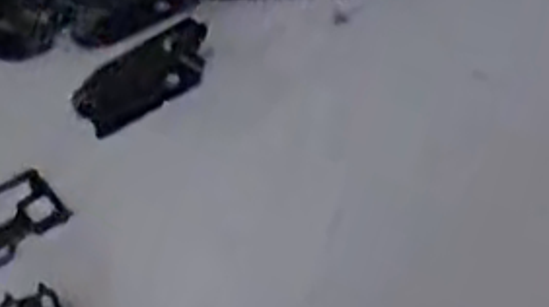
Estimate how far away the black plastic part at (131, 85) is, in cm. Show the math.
Endpoints: (73, 108), (207, 30)
True span ≈ 5.0 cm
Span in pixels = √((207 − 73)² + (108 − 30)²) = 155 px
Focal length ≈ 1310 px
Depth = focal length × true span / span in pixels = 1310 × 5.0 / 155 = 42.3 cm
